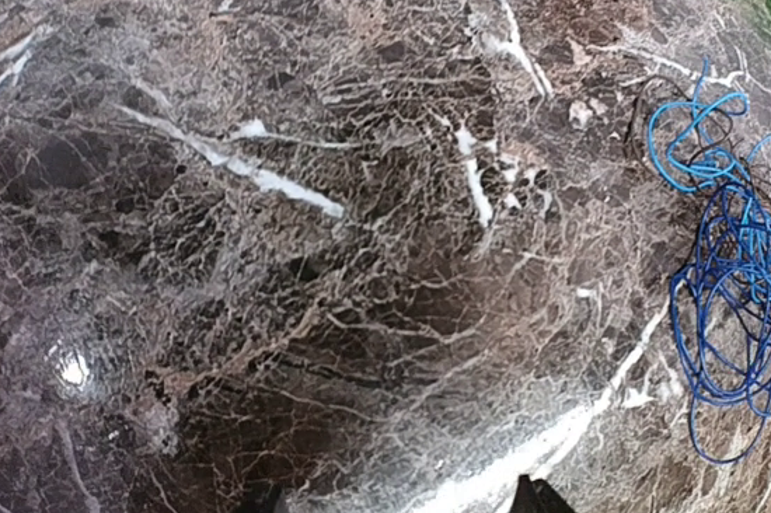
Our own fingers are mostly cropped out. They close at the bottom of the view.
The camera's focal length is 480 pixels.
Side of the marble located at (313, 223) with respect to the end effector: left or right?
Left
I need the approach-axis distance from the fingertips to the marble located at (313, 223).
8.2 cm
